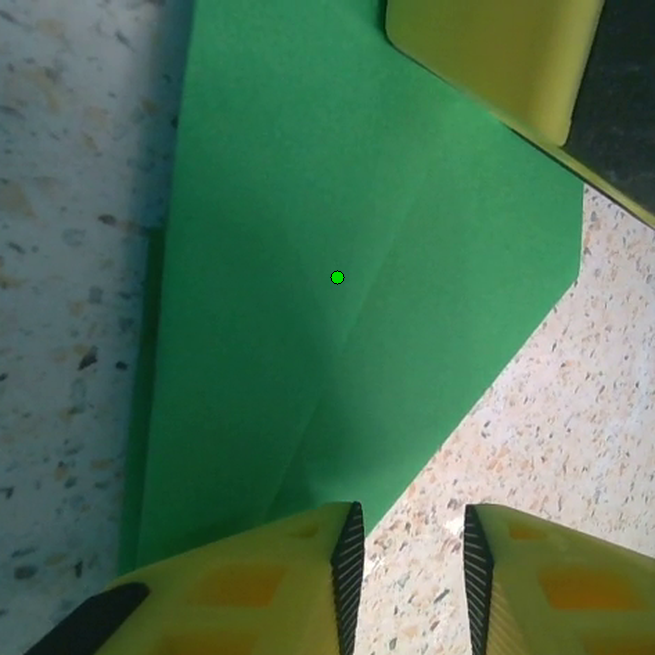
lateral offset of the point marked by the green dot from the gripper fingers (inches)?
Left 0.6 inches
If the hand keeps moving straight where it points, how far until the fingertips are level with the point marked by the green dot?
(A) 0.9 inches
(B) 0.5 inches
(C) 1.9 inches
(A) 0.9 inches
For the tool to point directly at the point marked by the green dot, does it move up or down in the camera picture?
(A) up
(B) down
(A) up
